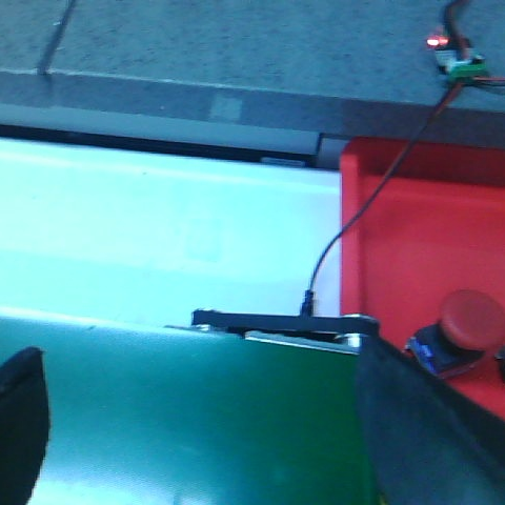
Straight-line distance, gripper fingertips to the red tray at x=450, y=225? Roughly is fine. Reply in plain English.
About 36 centimeters.
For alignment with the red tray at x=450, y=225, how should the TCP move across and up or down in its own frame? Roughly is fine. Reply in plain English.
Go 20 centimeters right and 6 centimeters down.
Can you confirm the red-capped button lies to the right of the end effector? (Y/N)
Y
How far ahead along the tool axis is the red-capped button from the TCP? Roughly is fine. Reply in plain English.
Roughly 16 centimeters ahead of the tips.
